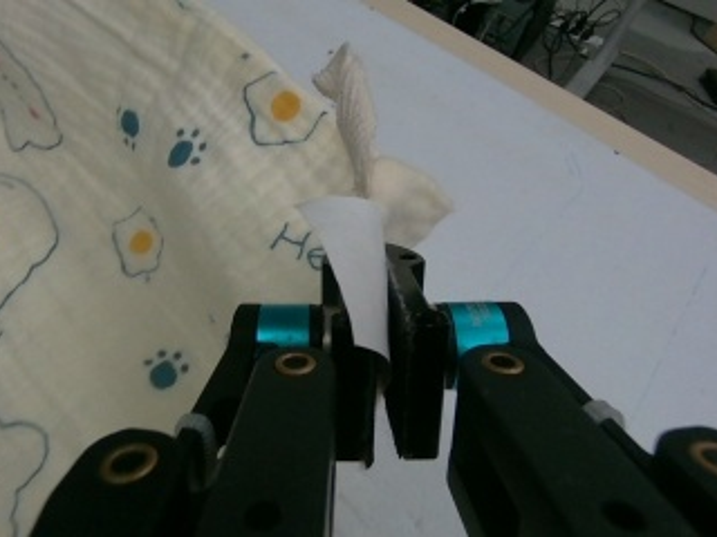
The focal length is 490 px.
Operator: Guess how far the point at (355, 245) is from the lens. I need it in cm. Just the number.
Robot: 10.0
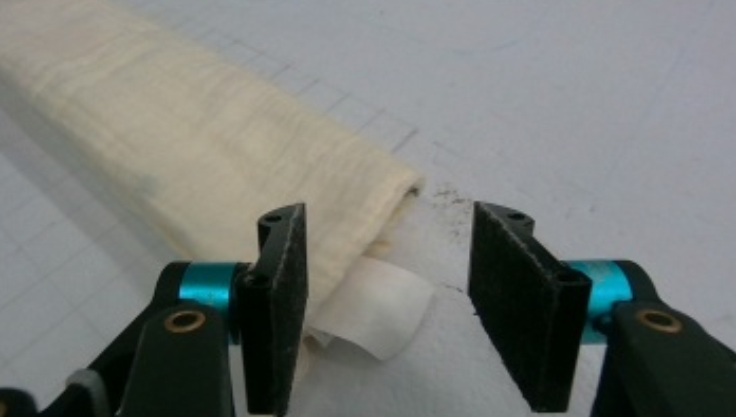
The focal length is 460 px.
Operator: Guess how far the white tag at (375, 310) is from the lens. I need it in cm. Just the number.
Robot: 14.7
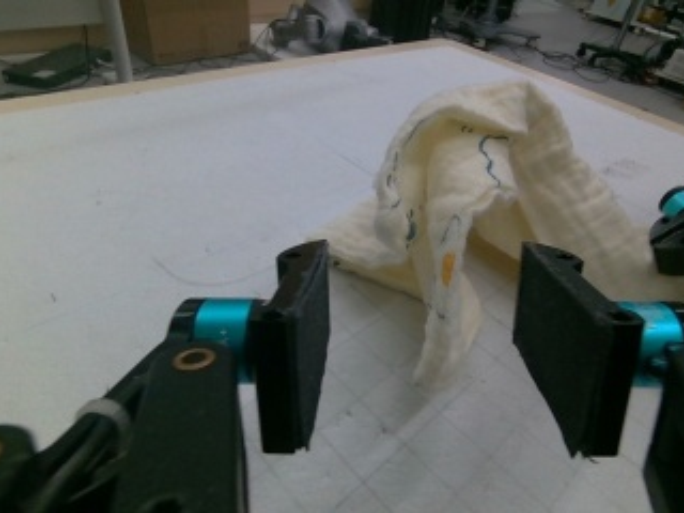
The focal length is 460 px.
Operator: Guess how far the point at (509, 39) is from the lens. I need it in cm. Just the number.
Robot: 334.5
